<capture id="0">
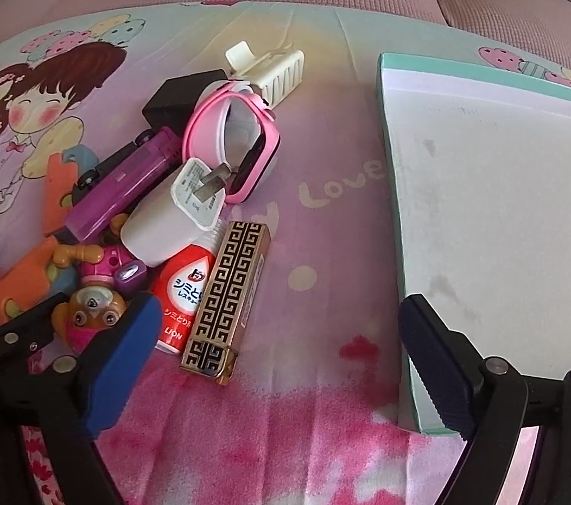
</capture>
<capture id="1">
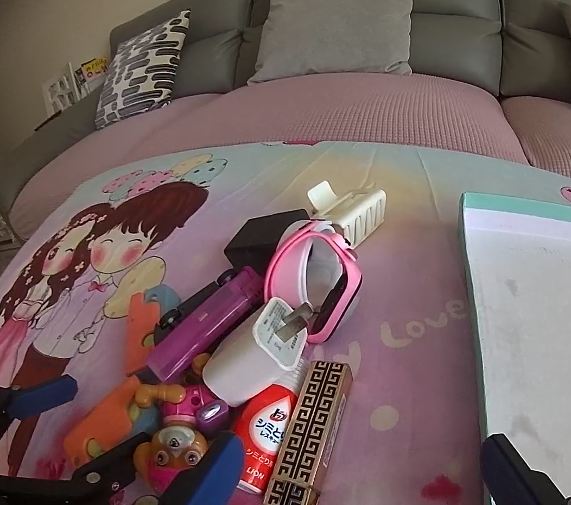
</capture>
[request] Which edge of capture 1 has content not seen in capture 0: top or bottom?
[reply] top
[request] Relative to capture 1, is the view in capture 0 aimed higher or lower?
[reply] lower
